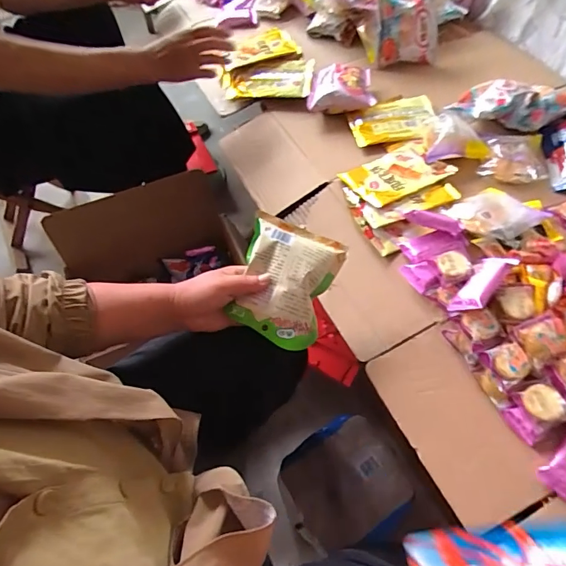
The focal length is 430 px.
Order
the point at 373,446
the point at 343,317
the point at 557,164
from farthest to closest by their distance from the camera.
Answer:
1. the point at 373,446
2. the point at 557,164
3. the point at 343,317

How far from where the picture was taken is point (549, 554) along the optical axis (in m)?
0.347

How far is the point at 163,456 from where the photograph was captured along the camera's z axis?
0.445 metres

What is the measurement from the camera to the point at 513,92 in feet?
2.228

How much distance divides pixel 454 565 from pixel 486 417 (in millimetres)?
188

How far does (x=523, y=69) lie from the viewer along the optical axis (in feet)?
2.772

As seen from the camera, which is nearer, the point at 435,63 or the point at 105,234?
the point at 435,63

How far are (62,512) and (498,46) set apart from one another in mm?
1051

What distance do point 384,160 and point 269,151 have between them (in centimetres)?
20.5

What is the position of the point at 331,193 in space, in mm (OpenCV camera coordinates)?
(79, -146, 701)

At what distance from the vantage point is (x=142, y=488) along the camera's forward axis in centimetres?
39.4

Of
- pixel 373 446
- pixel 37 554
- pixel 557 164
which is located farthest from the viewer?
pixel 373 446

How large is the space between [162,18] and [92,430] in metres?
1.103

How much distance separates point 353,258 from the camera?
0.648 meters

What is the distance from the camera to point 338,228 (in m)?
0.672

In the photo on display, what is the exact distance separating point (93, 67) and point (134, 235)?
15.43 inches

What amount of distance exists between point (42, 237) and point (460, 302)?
1198 millimetres

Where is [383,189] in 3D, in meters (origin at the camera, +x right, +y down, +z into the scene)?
(0.156, -0.145, 0.672)

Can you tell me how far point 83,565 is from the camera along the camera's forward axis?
0.935 ft

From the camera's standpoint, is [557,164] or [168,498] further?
[557,164]

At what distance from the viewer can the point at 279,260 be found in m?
0.535

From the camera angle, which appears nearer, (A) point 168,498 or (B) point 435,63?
(A) point 168,498

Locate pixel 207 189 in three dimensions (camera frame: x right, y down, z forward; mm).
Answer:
(-168, -208, 964)
